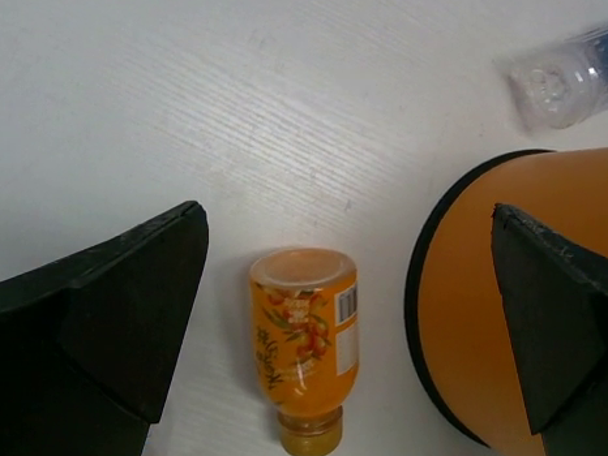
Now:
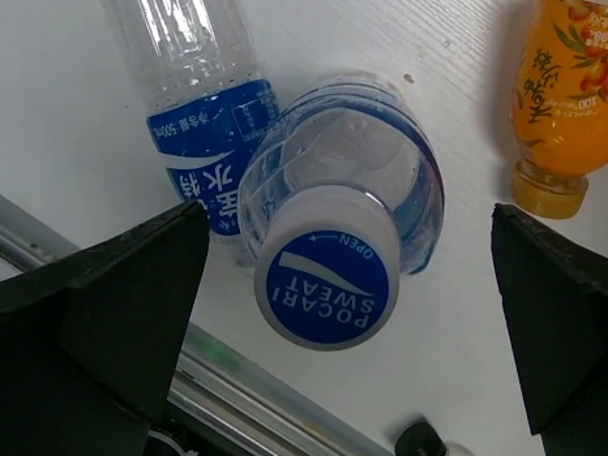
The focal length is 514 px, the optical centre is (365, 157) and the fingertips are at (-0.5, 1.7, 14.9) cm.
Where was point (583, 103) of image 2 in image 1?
[304, 366]
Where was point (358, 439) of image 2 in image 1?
out of view
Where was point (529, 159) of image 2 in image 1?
[283, 413]
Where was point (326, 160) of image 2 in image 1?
out of view
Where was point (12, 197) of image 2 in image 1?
out of view
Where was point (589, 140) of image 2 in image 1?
[322, 387]
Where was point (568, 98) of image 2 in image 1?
[290, 365]
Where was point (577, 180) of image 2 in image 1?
[330, 415]
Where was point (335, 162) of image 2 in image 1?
out of view
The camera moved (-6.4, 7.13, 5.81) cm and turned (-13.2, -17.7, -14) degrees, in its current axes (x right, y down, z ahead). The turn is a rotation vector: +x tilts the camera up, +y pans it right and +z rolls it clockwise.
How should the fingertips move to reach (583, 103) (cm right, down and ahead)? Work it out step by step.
In image 1: (304, 366)
Lens distortion: small
Without the rotation = (304, 366) rotated by (13.2, 17.7, 14) degrees = (430, 237)
Shift in x = 430 - 583 = -153 px
Pixels from centre = 430 - 365 = 65 px
Depth = (focal length * move right - pixels from centre * move ahead) / shift = (514 * (-6.4) - 65 * 5.81) / (-153) = (-3289.6 - 377.65) / (-153) = -3667.25 / (-153) = 24.0 cm
Right of the camera = (x - centre x) * depth / focal length = (583 - 365) * 24.0 / 514 = 10.2 cm
Down from the camera = (y - centre y) * depth / focal length = (103 - 157) * 24.0 / 514 = -2.5 cm
Offset = (right, down, depth) - fingertips = (10.2, -2.5, 24.0) - (-0.5, 1.7, 14.9) = (10.7, -4.2, 9.1) cm
Between the fingers? no
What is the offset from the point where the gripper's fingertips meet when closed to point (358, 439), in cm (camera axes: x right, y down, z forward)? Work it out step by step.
In image 1: out of view, so can't triangulate
Depth ≈ 34.4 cm
Right of the camera ≈ -0.5 cm
Down from the camera ≈ 19.1 cm
Offset = (right, down, depth) - fingertips = (-0.5, 19.1, 34.4) - (-0.5, 1.7, 14.9) = (0.0, 17.4, 19.5) cm
Between the fingers? no
